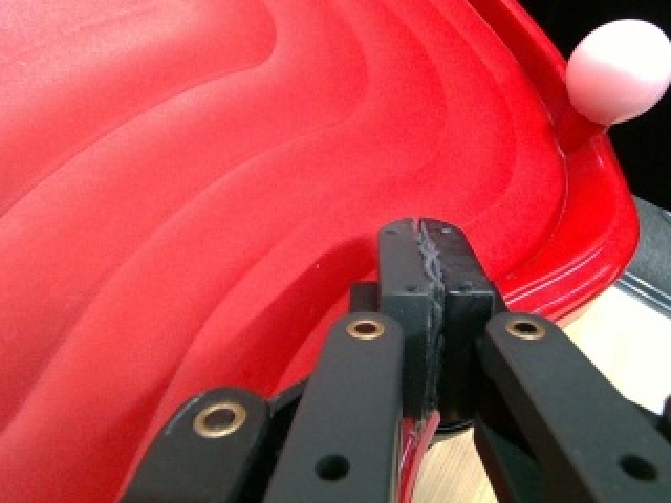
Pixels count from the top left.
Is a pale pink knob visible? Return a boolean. True
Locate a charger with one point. Not visible.
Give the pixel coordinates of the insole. Not in this picture.
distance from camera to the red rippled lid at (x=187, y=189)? 9.8 cm.
